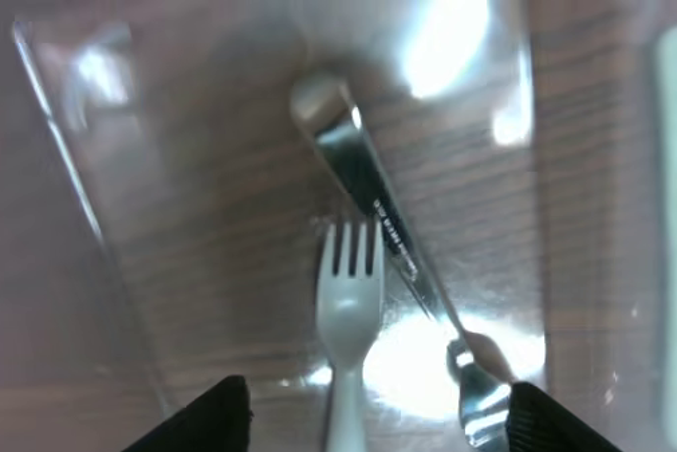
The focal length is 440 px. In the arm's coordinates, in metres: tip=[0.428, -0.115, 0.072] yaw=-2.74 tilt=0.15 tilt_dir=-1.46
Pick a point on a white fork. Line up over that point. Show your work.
White fork: at (350, 289)
Where the gripper would land: (370, 271)
Error right in the image ≈ -0.007 m
Error up in the image ≈ -0.007 m
Image right, in the arm's axes = (cos(yaw), sin(yaw)) = (cos(-2.74), sin(-2.74)) = (-0.920, -0.391)
Image up, in the arm's axes = (-sin(yaw), cos(yaw)) = (0.391, -0.920)
Move = error right · image right + error up · image up = -0.007 · (-0.920, -0.391) + (-0.007) · (0.391, -0.920) = (0.004, 0.009) m
Goal = tip + move = (0.428, -0.115) + (0.004, 0.009) = (0.432, -0.106) m
Length of the move = √(0.004² + 0.009²) = 0.010 m
Lined up already (within 0.02 m)? 0.010 < 0.02, so yes
